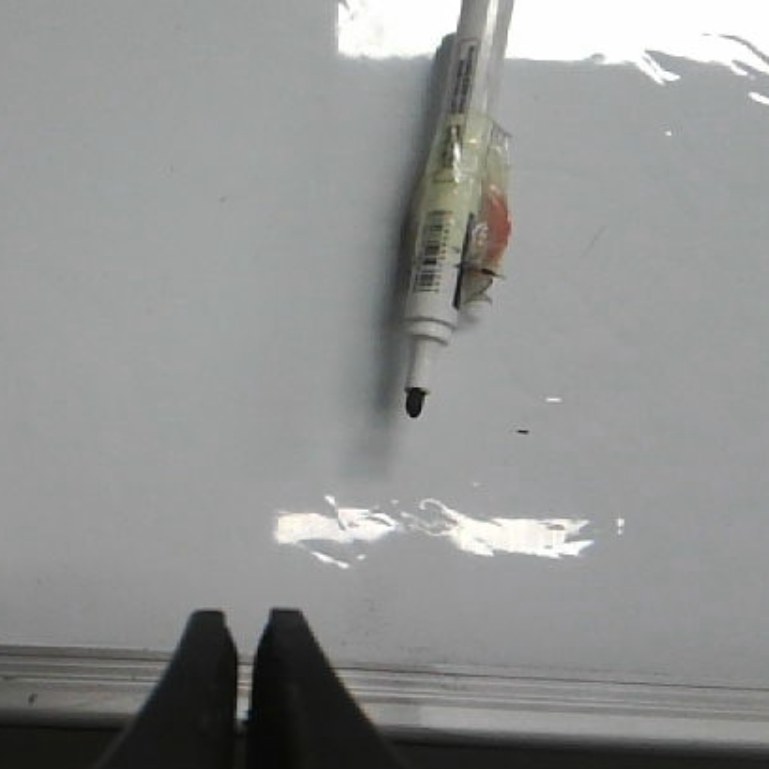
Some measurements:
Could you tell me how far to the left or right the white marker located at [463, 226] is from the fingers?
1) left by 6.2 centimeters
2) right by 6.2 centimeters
2)
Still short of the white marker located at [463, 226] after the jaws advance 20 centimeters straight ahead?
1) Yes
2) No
2)
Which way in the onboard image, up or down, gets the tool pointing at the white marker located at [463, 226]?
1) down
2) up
2)
